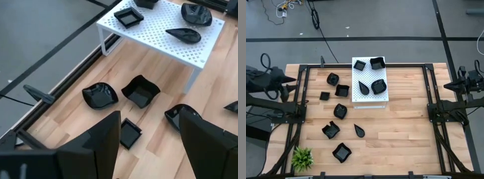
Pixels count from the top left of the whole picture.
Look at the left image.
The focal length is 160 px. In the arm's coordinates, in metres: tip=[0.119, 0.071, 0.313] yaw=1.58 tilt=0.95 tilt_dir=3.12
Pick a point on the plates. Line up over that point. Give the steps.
Plates: at (139, 91)
Spot straight below the gripper: (135, 176)
Gap right in the picture ≈ 0.010 m
Gap up in the picture ≈ 0.220 m
Picture right, in the arm's axes = (cos(yaw), sin(yaw)) = (cos(1.58), sin(1.58)) = (-0.009, 1.000)
Picture up, in the arm's axes = (-sin(yaw), cos(yaw)) = (-1.000, -0.009)
Move = gap right × picture right + gap up × picture up = 0.010 × (-0.009, 1.000) + 0.220 × (-1.000, -0.009) = (-0.220, 0.008) m
Target = tip + move = (0.119, 0.071) + (-0.220, 0.008) = (-0.101, 0.079) m
Distance to move = √((-0.220)² + 0.008²) = 0.220 m
Lined up already (within 0.02 m)? 0.220 ≥ 0.02, so no
